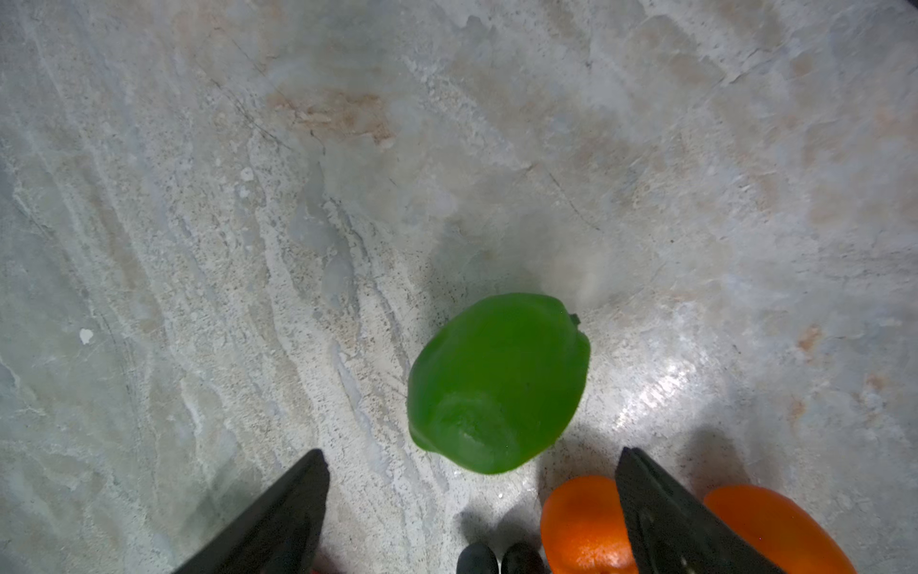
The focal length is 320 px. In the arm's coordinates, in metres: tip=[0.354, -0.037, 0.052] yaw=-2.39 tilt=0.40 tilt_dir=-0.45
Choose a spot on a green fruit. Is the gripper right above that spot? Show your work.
Green fruit: pixel (498, 383)
Going straight down, the gripper lands at: (469, 461)
Error right in the image ≈ 0.008 m
Error up in the image ≈ 0.024 m
Image right, in the arm's axes = (cos(yaw), sin(yaw)) = (cos(-2.39), sin(-2.39)) = (-0.731, -0.683)
Image up, in the arm's axes = (-sin(yaw), cos(yaw)) = (0.683, -0.731)
Move = error right × image right + error up × image up = 0.008 × (-0.731, -0.683) + 0.024 × (0.683, -0.731) = (0.011, -0.023) m
Target = tip + move = (0.354, -0.037) + (0.011, -0.023) = (0.365, -0.060) m
Distance to move = √(0.011² + (-0.023)²) = 0.025 m
Lined up (within 0.02 m)? 0.025 ≥ 0.02, so no
